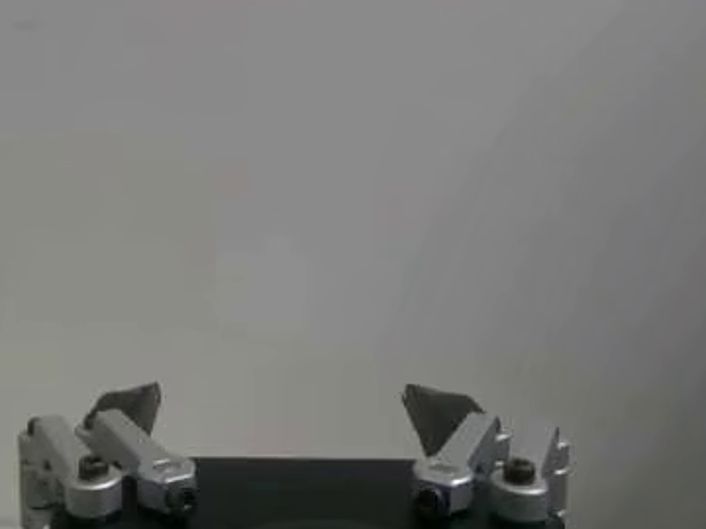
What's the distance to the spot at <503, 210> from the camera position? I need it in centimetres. approximately 59.4 centimetres
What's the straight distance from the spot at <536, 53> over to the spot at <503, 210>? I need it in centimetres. approximately 13.6 centimetres
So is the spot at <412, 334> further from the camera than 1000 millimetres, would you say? no
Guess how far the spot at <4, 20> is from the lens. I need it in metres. approximately 0.501 metres
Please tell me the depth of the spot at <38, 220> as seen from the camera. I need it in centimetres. approximately 53.5 centimetres
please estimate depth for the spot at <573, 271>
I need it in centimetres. approximately 61.4 centimetres
